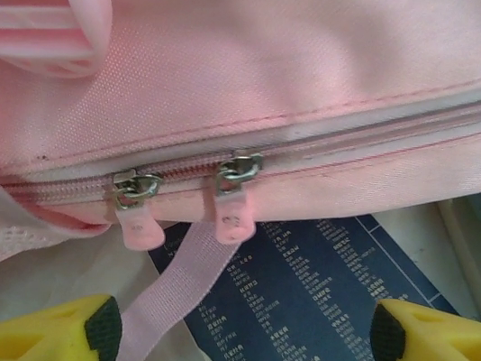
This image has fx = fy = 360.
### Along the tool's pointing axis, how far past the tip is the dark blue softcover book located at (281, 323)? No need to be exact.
about 7cm

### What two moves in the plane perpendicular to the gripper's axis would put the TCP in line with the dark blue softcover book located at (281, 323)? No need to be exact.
right 2cm and down 8cm

